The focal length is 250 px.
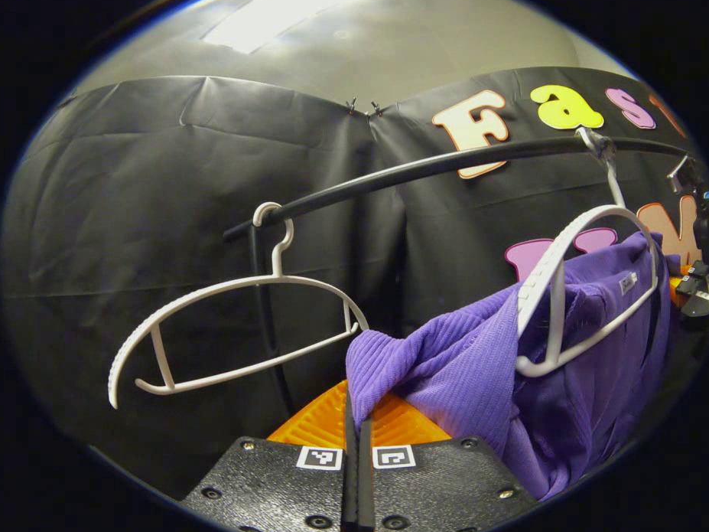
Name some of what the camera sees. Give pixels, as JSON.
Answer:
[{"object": "white hanger", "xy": [584, 295]}, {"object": "purple garment", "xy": [473, 370]}]

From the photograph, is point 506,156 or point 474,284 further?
point 474,284

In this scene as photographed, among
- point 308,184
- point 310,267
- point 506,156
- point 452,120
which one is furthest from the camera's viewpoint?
point 452,120

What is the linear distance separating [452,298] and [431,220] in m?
0.262

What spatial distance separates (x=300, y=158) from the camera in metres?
0.557

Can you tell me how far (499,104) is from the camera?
50.1 centimetres

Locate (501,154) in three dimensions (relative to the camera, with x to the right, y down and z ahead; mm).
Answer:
(119, -104, 154)

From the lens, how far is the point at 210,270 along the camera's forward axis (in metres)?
0.351

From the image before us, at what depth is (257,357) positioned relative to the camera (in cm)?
37.5

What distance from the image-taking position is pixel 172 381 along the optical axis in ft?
0.397

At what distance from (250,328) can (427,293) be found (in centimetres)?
48.7

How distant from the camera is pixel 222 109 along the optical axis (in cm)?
42.8

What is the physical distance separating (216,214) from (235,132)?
0.267 meters

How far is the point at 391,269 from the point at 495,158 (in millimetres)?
494

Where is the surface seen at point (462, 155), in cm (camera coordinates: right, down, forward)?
(8.6, -10.2, 16.5)

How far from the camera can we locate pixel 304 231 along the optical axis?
491 mm

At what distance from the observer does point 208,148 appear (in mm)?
388

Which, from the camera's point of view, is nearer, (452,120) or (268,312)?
(268,312)
